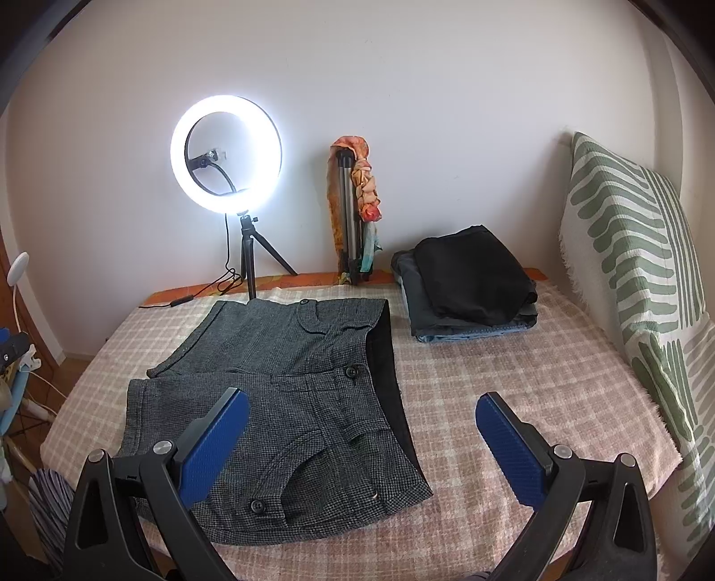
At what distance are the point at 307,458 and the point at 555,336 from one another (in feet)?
1.591

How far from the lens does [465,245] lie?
1.740ft

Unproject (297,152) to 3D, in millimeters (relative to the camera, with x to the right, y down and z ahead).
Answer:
(-138, -349, 533)

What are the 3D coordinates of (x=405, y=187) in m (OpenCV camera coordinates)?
(0.103, -0.278, 0.582)

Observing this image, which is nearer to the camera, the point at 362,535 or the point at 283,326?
the point at 362,535

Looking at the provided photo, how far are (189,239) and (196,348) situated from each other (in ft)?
1.212

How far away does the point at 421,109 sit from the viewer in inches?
18.67

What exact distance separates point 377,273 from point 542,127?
59.8cm

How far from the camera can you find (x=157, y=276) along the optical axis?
70.1 centimetres

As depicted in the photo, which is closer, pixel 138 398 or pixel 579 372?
pixel 138 398

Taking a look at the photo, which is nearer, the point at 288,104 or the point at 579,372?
the point at 579,372

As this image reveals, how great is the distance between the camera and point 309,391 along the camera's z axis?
362mm

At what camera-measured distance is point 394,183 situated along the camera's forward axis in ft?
1.893

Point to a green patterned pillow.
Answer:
(634, 277)

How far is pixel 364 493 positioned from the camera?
230 millimetres

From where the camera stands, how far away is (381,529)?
21.4 centimetres

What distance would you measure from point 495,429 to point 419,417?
270 millimetres

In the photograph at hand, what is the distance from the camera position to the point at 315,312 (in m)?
0.519
